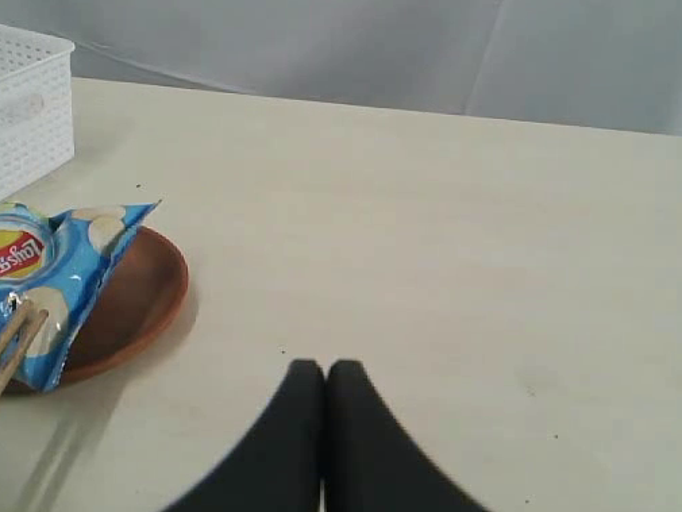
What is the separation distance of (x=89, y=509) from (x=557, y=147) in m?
0.503

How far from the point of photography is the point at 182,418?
1.104ft

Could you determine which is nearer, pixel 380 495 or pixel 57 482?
pixel 380 495

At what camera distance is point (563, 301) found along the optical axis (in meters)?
0.441

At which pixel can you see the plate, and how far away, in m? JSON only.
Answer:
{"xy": [133, 301], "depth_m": 0.396}

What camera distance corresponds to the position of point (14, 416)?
1.077ft

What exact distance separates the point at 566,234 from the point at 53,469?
0.380 meters

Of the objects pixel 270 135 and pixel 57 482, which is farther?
pixel 270 135

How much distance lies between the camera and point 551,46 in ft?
2.522

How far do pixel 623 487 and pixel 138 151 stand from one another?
0.432 meters

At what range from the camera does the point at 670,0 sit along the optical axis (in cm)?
73.0

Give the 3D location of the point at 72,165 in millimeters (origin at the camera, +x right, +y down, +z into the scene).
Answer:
(-219, -74, 533)

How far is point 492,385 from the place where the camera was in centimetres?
37.5

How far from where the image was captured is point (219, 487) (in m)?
0.075

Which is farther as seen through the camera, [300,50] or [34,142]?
[300,50]

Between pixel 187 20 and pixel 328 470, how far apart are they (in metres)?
0.804

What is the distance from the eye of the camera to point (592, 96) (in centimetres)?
79.9

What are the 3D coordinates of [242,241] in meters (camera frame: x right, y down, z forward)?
(-0.070, -0.011, 0.467)
